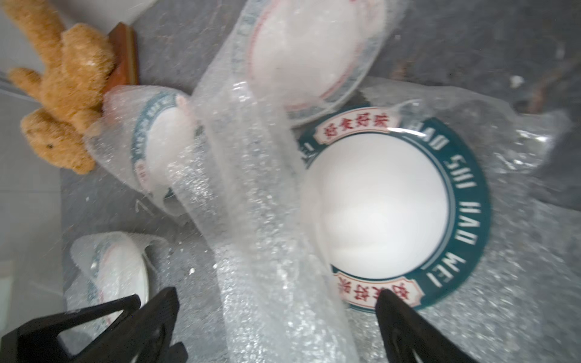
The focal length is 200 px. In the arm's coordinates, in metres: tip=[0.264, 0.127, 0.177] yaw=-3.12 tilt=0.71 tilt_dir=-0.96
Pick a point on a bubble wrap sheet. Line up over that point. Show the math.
Bubble wrap sheet: pixel (511, 315)
Where the gripper would land: (343, 243)
Gap right in the image ≈ 0.142 m
Gap up in the image ≈ -0.047 m
Image right, in the arm's axes = (cos(yaw), sin(yaw)) = (cos(-3.12), sin(-3.12)) = (-1.000, -0.022)
Image up, in the arm's axes = (-sin(yaw), cos(yaw)) = (0.022, -1.000)
Move = gap right × image right + gap up × image up = 0.142 × (-1.000, -0.022) + (-0.047) × (0.022, -1.000) = (-0.143, 0.044) m
Target = tip + move = (0.264, 0.127) + (-0.143, 0.044) = (0.121, 0.171) m
Length of the move = √((-0.143)² + 0.044²) = 0.150 m
Lined up before the move (within 0.02 m)? 0.150 ≥ 0.02, so no
